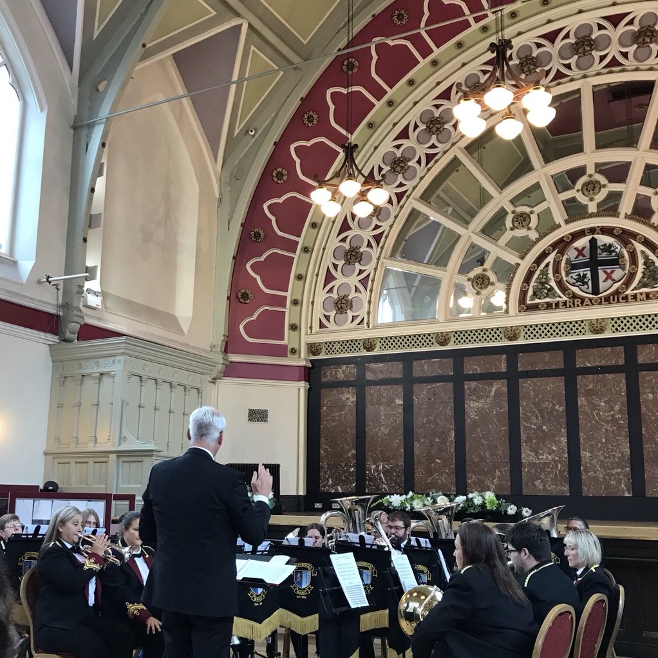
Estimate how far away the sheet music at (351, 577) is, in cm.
525.0
